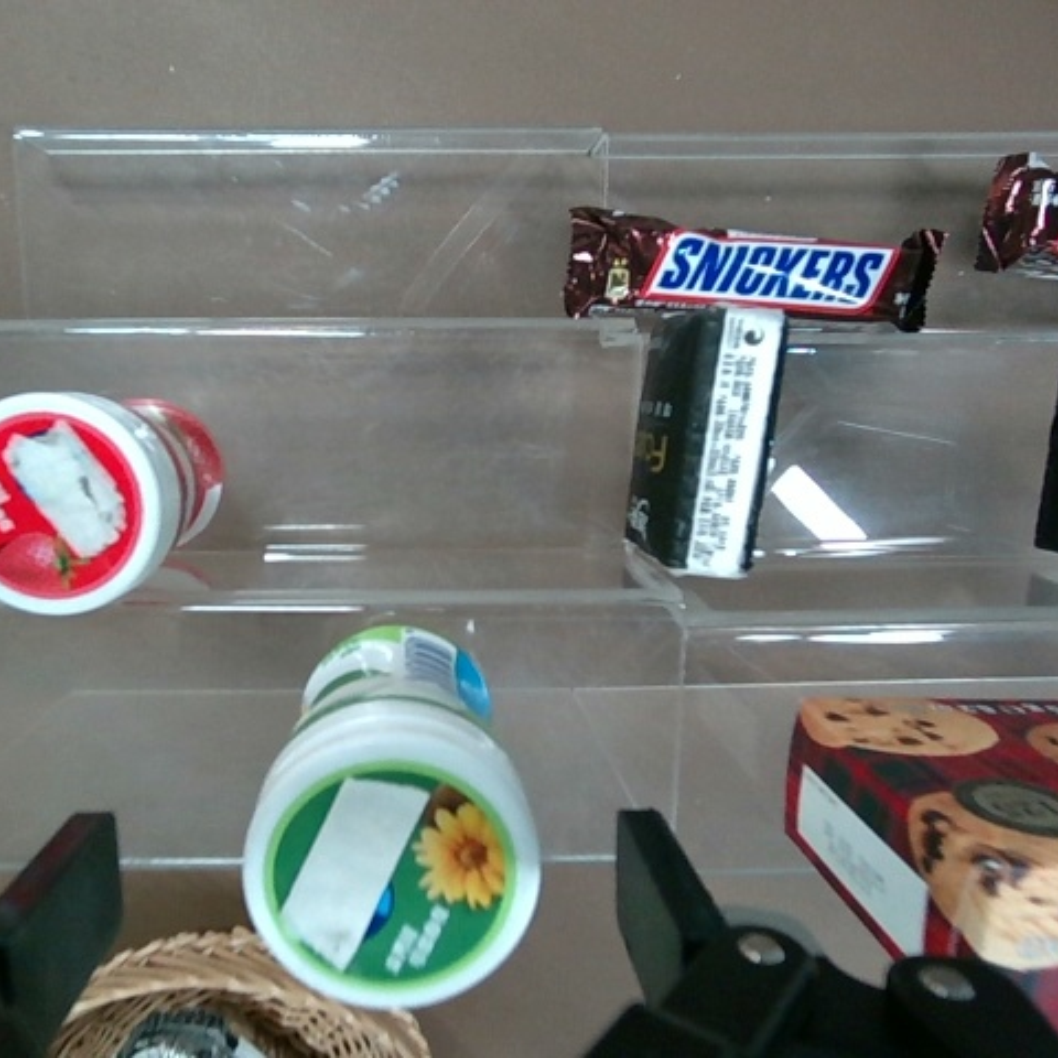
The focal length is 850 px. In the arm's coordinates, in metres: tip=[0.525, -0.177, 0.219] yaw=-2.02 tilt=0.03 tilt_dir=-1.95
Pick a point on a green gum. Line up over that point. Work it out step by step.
Green gum: at (395, 827)
Going straight down, the gripper lands at: (371, 821)
Error right in the image ≈ 0.004 m
Error up in the image ≈ 0.000 m
Image right, in the arm's axes = (cos(yaw), sin(yaw)) = (cos(-2.02), sin(-2.02)) = (-0.434, -0.901)
Image up, in the arm's axes = (-sin(yaw), cos(yaw)) = (0.901, -0.434)
Move = error right × image right + error up × image up = 0.004 × (-0.434, -0.901) + 0.000 × (0.901, -0.434) = (-0.002, -0.004) m
Target = tip + move = (0.525, -0.177) + (-0.002, -0.004) = (0.523, -0.181) m
Distance to move = √((-0.002)² + (-0.004)²) = 0.004 m
Lined up already (within 0.02 m)? 0.004 < 0.02, so yes
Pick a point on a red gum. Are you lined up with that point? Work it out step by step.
Red gum: at (65, 503)
Going straight down, the gripper lands at: (371, 821)
Error right in the image ≈ -0.074 m
Error up in the image ≈ 0.055 m
Image right, in the arm's axes = (cos(yaw), sin(yaw)) = (cos(-2.02), sin(-2.02)) = (-0.434, -0.901)
Image up, in the arm's axes = (-sin(yaw), cos(yaw)) = (0.901, -0.434)
Move = error right × image right + error up × image up = -0.074 × (-0.434, -0.901) + 0.055 × (0.901, -0.434) = (0.082, 0.043) m
Target = tip + move = (0.525, -0.177) + (0.082, 0.043) = (0.607, -0.134) m
Distance to move = √(0.082² + 0.043²) = 0.093 m
Lined up (within 0.02 m)? 0.093 ≥ 0.02, so no
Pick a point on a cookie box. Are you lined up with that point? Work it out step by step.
Cookie box: at (966, 827)
Going straight down, the gripper lands at: (371, 821)
Error right in the image ≈ 0.120 m
Error up in the image ≈ -0.012 m
Image right, in the arm's axes = (cos(yaw), sin(yaw)) = (cos(-2.02), sin(-2.02)) = (-0.434, -0.901)
Image up, in the arm's axes = (-sin(yaw), cos(yaw)) = (0.901, -0.434)
Move = error right × image right + error up × image up = 0.120 × (-0.434, -0.901) + (-0.012) × (0.901, -0.434) = (-0.063, -0.103) m
Target = tip + move = (0.525, -0.177) + (-0.063, -0.103) = (0.462, -0.280) m
Distance to move = √((-0.063)² + (-0.103)²) = 0.121 m
Lined up (within 0.02 m)? 0.121 ≥ 0.02, so no
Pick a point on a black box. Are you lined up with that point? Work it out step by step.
Black box: at (702, 441)
Going straight down, the gripper lands at: (371, 821)
Error right in the image ≈ 0.090 m
Error up in the image ≈ 0.066 m
Image right, in the arm's axes = (cos(yaw), sin(yaw)) = (cos(-2.02), sin(-2.02)) = (-0.434, -0.901)
Image up, in the arm's axes = (-sin(yaw), cos(yaw)) = (0.901, -0.434)
Move = error right × image right + error up × image up = 0.090 × (-0.434, -0.901) + 0.066 × (0.901, -0.434) = (0.020, -0.110) m
Target = tip + move = (0.525, -0.177) + (0.020, -0.110) = (0.545, -0.287) m
Distance to move = √(0.020² + (-0.110)²) = 0.112 m
Lined up (within 0.02 m)? 0.112 ≥ 0.02, so no
